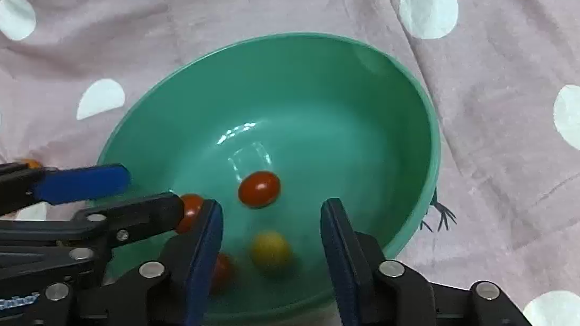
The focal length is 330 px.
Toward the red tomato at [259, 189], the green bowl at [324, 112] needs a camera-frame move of 2.0 inches to the left, 2.1 inches down and 1.7 inches back.
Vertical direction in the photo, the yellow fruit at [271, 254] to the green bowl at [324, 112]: up.
